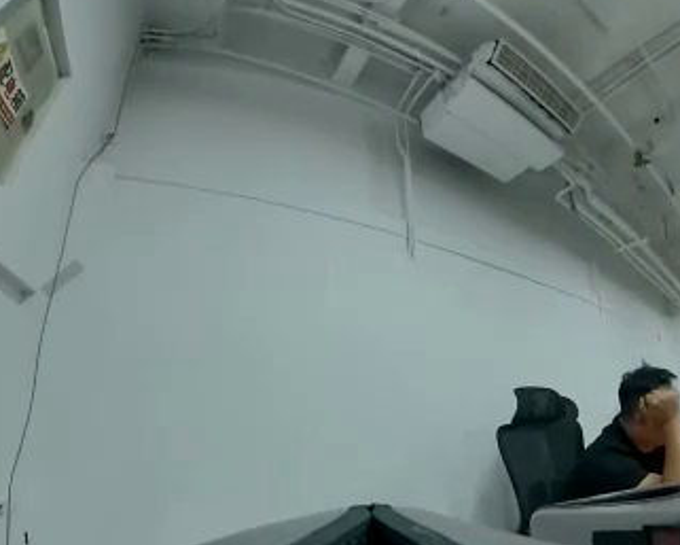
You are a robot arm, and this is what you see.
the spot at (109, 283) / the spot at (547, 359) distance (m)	2.72
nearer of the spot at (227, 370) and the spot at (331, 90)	spot at (227, 370)
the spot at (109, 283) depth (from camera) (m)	1.14
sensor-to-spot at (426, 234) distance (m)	1.97
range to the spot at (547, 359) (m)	2.09
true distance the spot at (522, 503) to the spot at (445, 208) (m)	1.81
